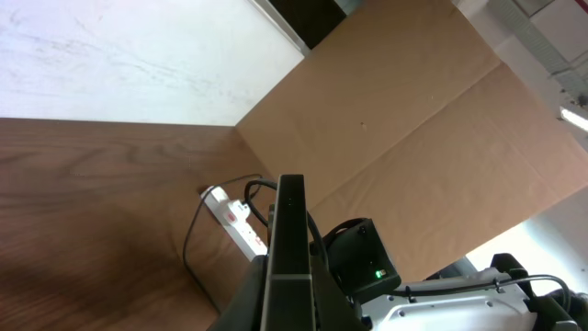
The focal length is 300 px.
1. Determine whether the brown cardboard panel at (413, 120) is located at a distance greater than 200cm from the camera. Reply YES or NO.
NO
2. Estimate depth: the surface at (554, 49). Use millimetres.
2783mm
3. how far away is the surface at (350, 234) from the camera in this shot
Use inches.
11.0in
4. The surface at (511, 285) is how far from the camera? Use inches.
11.9in
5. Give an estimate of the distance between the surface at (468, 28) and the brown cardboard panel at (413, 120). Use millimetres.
291mm
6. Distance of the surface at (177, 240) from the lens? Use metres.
0.535m
